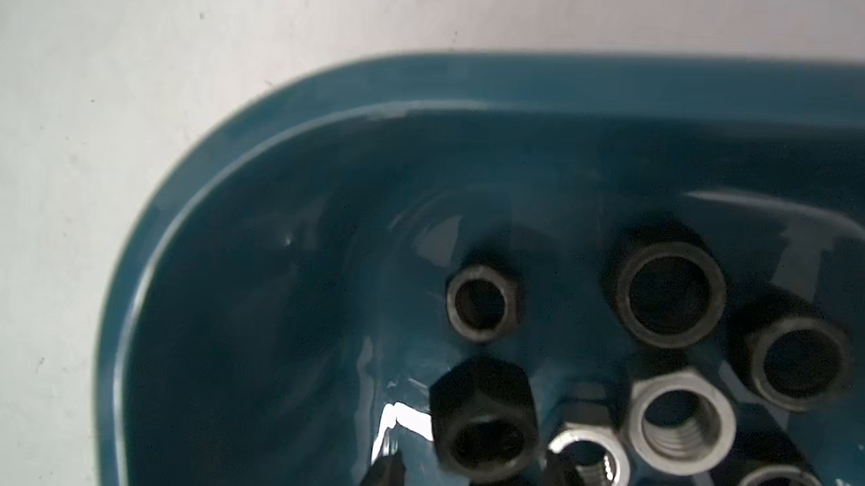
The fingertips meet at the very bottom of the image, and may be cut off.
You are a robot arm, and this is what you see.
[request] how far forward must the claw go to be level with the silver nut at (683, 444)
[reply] It's 1.0cm.
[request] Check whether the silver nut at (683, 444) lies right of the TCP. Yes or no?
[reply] Yes.
